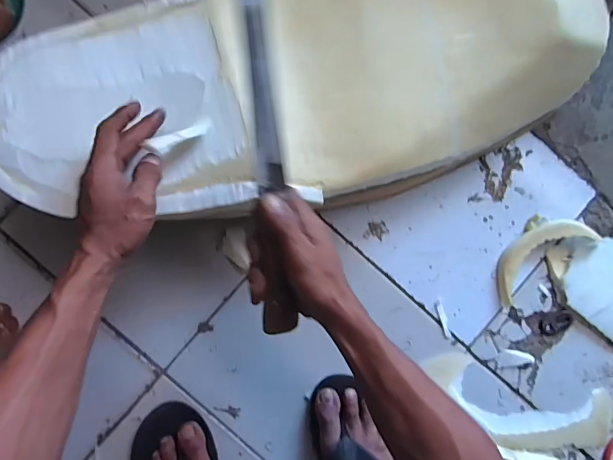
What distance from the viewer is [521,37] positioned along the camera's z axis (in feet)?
1.542

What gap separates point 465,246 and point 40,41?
1.876 ft

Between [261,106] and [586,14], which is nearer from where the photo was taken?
[261,106]

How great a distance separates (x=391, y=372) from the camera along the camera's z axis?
0.392 metres

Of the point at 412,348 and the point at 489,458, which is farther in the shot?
the point at 412,348

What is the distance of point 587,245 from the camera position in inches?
23.12

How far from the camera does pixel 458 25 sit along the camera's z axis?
0.473 metres

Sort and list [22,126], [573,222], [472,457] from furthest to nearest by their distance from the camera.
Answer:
[573,222] → [22,126] → [472,457]

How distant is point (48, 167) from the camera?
45.4cm

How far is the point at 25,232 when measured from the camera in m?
0.585

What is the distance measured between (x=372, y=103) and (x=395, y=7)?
0.375ft

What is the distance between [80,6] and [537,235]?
2.323 ft

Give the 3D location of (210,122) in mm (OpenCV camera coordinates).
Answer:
(-103, -116, 465)

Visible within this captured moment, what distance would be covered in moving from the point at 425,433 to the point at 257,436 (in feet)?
0.946

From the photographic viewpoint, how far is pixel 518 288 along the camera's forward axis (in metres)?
0.598

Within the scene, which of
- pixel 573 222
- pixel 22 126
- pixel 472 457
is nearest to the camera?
pixel 472 457

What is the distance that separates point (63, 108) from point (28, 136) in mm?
46

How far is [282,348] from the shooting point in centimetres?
59.8

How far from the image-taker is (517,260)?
1.919 feet

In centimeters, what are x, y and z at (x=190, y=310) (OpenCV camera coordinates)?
(-16.5, 11.4, 61.8)

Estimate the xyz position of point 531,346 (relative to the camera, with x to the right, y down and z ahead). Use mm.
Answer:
(319, 164, 598)

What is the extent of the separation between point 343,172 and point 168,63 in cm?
22.5

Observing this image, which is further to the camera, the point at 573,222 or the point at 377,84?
the point at 573,222
